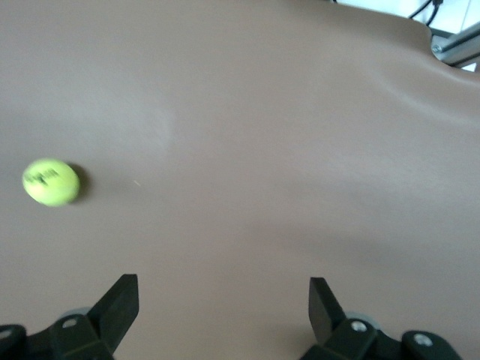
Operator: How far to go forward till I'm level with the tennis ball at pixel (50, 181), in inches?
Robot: 10.3
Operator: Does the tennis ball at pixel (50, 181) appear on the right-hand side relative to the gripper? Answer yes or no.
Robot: No.
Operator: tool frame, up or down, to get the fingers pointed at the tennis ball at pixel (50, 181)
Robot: up
